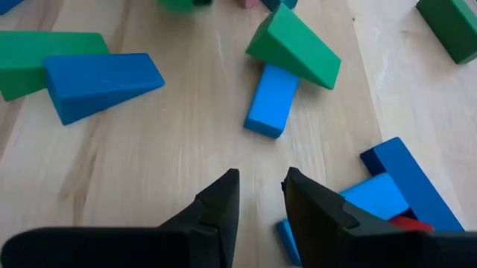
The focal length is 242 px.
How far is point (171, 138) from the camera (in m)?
0.149
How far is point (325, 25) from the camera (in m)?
0.209
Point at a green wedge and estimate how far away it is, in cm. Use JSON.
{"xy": [294, 44], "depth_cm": 15.2}
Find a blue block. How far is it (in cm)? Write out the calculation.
Position in the image: (270, 100)
Edges: (261, 134), (282, 69)
Size in pixels = √((282 - 261)² + (134 - 69)²) = 68 px
Actual size ≈ 4.7 cm
Distance = focal length × actual size / size in pixels = 242 × 4.7 / 68 = 16.7 cm
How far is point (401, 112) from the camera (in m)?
0.185
